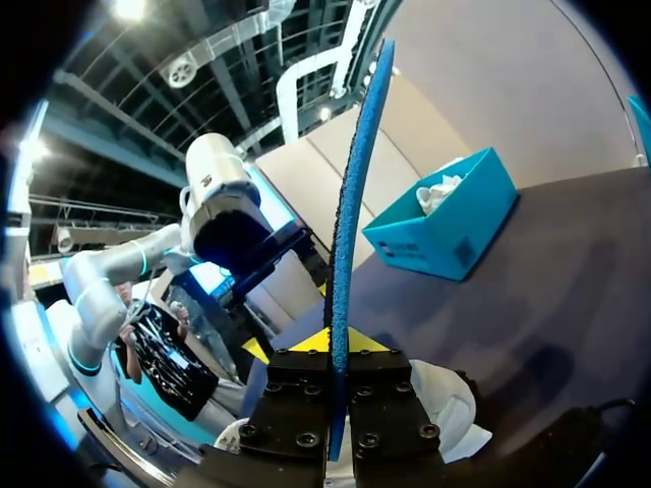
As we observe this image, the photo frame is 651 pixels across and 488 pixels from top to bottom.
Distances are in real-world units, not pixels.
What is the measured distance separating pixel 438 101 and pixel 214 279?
2.402 m

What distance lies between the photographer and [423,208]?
61.1 centimetres

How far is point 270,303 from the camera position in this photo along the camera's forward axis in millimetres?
2115

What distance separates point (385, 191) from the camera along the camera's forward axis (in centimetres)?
229.8

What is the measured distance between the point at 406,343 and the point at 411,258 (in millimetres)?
211

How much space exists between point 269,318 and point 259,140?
17.725 feet

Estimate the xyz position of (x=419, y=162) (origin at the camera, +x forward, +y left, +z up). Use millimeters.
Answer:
(2169, -902, 996)

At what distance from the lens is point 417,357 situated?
28.0 cm

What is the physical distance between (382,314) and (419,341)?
154mm

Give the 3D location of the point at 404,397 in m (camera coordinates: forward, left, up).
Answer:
(0.061, -0.023, -0.052)

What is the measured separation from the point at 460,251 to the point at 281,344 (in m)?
0.709

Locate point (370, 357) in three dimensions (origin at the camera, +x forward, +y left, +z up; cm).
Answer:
(7.9, -1.3, -4.4)

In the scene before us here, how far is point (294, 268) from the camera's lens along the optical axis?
80.02 inches

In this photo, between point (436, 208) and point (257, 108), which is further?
point (257, 108)

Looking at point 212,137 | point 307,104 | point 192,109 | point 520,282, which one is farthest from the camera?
point 307,104

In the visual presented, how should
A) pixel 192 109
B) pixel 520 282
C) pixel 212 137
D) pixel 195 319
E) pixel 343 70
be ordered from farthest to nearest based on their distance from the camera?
pixel 343 70 → pixel 192 109 → pixel 195 319 → pixel 212 137 → pixel 520 282

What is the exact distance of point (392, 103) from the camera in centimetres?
179.2

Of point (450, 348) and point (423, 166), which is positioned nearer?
point (450, 348)

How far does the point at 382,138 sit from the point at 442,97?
1.119m

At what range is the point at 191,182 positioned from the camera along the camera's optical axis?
0.255 metres

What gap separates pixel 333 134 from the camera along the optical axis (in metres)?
2.165

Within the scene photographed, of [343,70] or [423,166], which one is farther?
[343,70]

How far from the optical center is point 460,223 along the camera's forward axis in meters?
0.341
